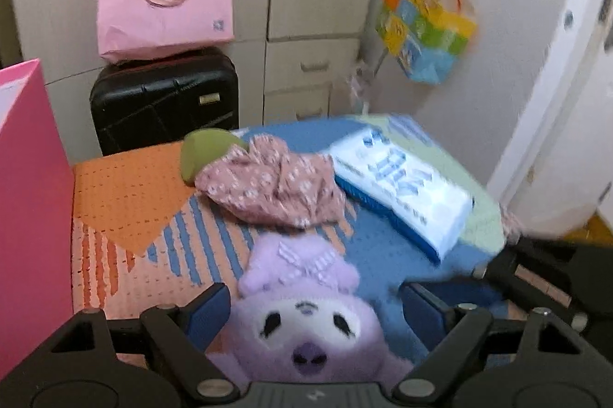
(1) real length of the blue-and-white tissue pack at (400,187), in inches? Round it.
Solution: 5 in, roughly.
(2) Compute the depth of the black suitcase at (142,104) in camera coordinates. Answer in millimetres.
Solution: Looks like 664 mm.
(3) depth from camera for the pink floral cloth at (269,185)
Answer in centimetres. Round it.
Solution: The pink floral cloth at (269,185) sits about 20 cm away.
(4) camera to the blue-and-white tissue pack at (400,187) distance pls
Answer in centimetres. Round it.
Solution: 25 cm.
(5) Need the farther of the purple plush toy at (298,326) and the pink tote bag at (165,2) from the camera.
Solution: The pink tote bag, by depth.
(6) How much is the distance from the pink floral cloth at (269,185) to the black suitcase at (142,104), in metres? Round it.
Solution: It comes to 0.62 m.
